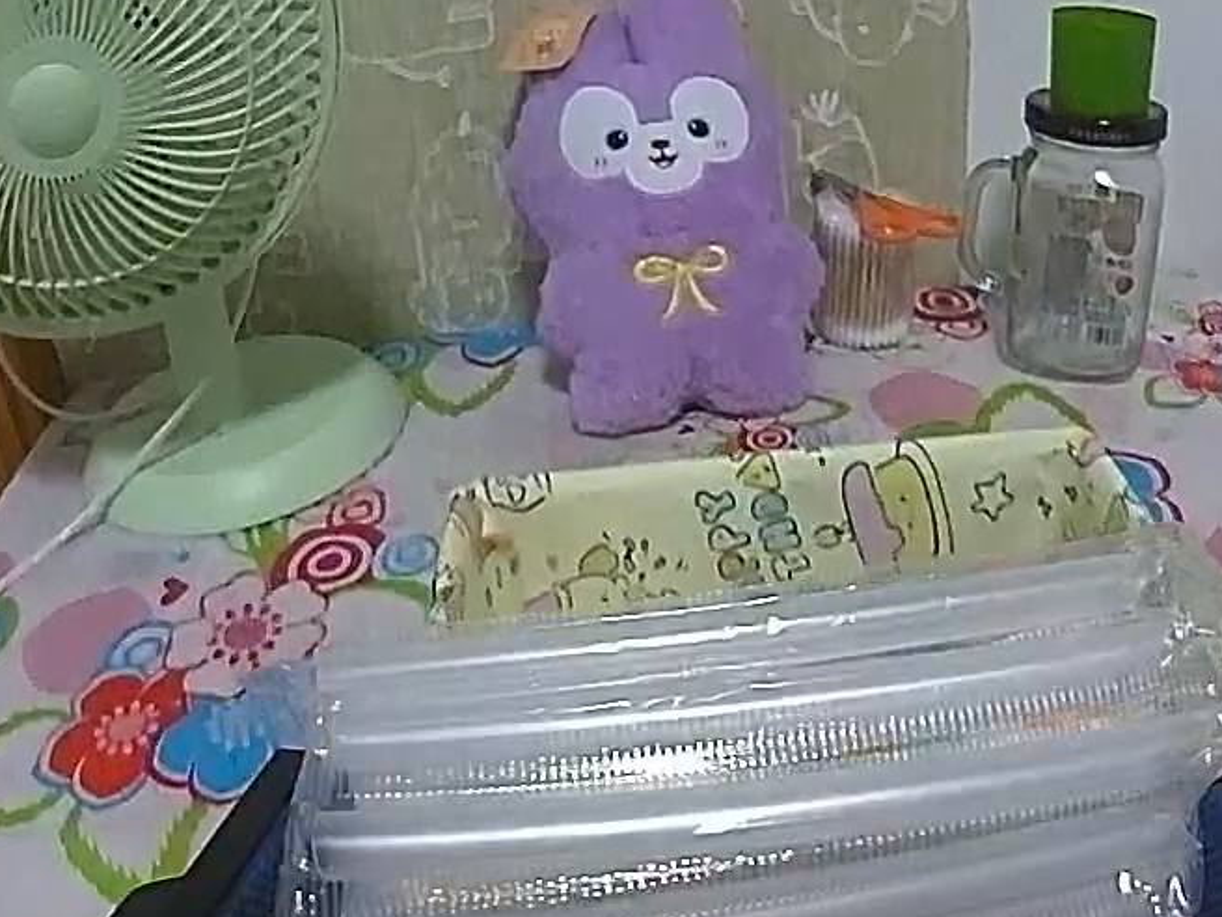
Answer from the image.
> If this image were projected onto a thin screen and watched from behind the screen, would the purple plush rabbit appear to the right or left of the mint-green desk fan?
left
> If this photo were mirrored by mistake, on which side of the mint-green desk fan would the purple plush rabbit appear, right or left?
left
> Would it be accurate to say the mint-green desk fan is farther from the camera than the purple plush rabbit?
no
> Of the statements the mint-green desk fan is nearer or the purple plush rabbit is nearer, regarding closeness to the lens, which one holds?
the mint-green desk fan is nearer
